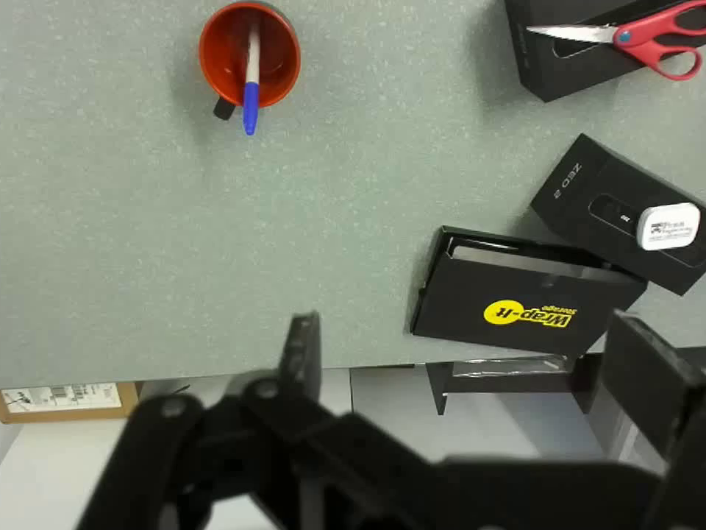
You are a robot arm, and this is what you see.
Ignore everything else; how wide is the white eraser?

67 mm

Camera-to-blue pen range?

486 mm

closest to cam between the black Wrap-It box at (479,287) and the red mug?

The red mug

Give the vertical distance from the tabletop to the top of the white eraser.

93 mm

